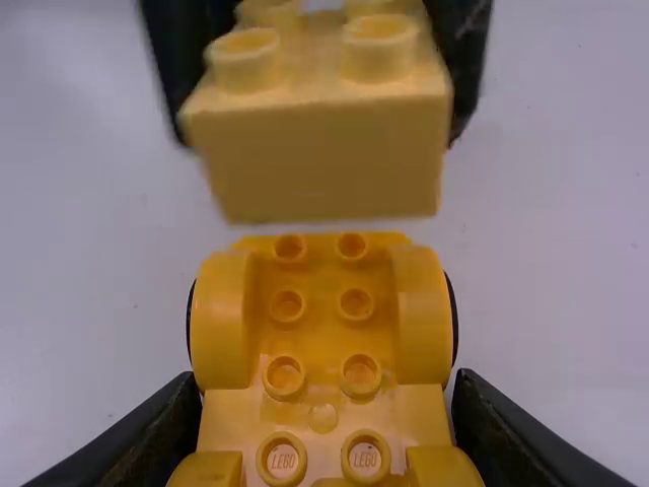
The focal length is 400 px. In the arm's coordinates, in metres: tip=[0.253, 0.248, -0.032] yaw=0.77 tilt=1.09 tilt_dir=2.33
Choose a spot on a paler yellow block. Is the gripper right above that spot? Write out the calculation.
Paler yellow block: at (316, 117)
Going straight down, the gripper lands at: (328, 394)
Gap right in the picture ≈ -0.001 m
Gap up in the picture ≈ 0.012 m
Picture right, in the arm's axes = (cos(yaw), sin(yaw)) = (cos(0.77), sin(0.77)) = (0.718, 0.696)
Picture up, in the arm's axes = (-sin(yaw), cos(yaw)) = (-0.696, 0.718)
Move = gap right × picture right + gap up × picture up = -0.001 × (0.718, 0.696) + 0.012 × (-0.696, 0.718) = (-0.009, 0.008) m
Target = tip + move = (0.253, 0.248) + (-0.009, 0.008) = (0.244, 0.256) m
Distance to move = √((-0.009)² + 0.008²) = 0.012 m
Lined up (within 0.02 m)? 0.012 < 0.02, so yes
